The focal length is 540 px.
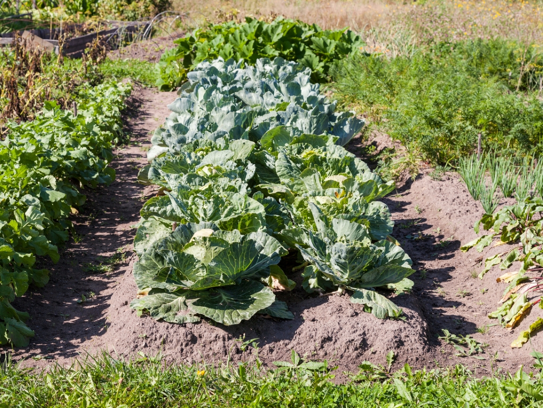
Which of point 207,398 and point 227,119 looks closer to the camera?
point 207,398

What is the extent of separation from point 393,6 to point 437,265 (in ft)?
52.9

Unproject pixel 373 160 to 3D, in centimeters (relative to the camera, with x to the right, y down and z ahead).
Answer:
(121, -52, 642)

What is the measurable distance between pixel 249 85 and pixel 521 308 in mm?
4422

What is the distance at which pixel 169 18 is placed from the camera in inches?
699

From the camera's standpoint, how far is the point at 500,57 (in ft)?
28.4

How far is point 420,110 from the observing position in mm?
5546

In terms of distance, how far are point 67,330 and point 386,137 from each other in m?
4.58

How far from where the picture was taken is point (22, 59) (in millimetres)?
7734

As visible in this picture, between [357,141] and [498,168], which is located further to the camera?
[357,141]

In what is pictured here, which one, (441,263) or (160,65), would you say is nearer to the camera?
(441,263)

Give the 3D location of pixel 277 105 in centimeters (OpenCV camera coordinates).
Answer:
(7, -106, 581)

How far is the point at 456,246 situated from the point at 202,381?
258cm

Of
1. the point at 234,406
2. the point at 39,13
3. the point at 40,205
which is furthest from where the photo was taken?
the point at 39,13

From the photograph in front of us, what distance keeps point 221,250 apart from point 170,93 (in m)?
8.17

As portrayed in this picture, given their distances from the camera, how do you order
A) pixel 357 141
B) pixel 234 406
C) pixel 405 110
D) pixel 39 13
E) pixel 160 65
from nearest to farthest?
pixel 234 406 → pixel 405 110 → pixel 357 141 → pixel 160 65 → pixel 39 13

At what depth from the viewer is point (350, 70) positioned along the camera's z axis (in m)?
8.14

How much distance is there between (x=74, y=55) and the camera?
12.3 meters

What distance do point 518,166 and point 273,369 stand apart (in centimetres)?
356

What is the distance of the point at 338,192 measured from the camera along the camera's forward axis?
3814 mm

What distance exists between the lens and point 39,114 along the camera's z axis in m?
6.58

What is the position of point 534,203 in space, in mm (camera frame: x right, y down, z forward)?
(1709, -2, 3505)

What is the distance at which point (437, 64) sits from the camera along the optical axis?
7.91m
